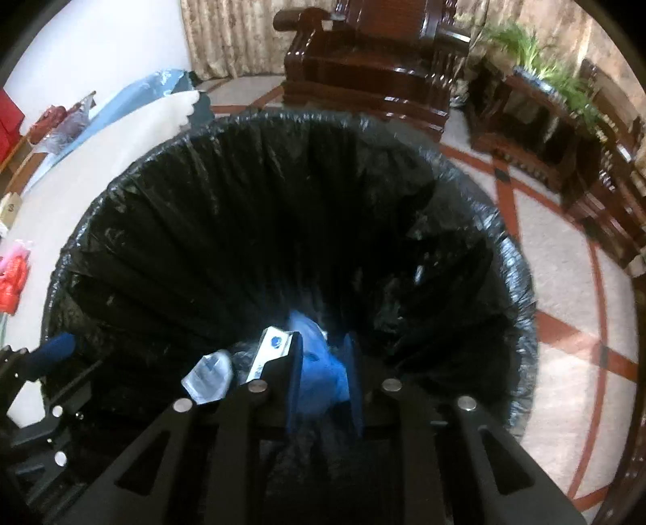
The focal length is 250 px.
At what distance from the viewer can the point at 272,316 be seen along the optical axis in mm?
347

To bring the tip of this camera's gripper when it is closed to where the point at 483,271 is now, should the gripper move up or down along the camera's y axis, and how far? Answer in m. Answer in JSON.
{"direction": "up", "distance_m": 0.038}

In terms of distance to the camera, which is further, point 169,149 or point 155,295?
point 155,295

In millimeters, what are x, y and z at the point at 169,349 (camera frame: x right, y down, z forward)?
(-174, 84, 234)

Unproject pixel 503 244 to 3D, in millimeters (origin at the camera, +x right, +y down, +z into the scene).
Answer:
(101, -17, 113)

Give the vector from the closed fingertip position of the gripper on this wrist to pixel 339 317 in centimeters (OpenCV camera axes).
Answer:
(2.0, 2.0, 20.1)

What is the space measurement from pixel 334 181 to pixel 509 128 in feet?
4.603

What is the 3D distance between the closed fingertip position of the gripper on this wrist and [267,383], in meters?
0.054

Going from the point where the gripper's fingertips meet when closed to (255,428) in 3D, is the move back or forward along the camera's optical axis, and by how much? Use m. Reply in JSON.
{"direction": "back", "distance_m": 0.067}

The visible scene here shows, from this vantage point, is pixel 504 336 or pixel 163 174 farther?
pixel 163 174

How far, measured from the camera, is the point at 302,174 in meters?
0.203

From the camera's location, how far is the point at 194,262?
25.7 cm

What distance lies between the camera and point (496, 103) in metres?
0.742

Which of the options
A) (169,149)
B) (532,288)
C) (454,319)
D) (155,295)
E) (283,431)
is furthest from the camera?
(155,295)

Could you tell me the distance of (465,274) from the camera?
0.132 m

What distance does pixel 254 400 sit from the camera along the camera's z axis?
69mm

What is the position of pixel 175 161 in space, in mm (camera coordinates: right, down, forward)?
(-131, -101, 175)

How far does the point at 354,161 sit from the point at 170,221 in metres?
0.181

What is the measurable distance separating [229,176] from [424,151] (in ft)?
0.551

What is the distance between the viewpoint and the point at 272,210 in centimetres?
23.8

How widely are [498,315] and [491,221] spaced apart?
0.177 feet

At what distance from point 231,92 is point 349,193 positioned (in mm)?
1962

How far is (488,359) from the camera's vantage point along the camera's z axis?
106mm

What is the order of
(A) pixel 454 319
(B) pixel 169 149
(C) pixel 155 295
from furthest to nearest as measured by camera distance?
(C) pixel 155 295 > (B) pixel 169 149 > (A) pixel 454 319

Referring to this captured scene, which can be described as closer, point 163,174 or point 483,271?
point 483,271

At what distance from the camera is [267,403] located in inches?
2.83

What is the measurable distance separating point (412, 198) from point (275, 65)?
2242 mm
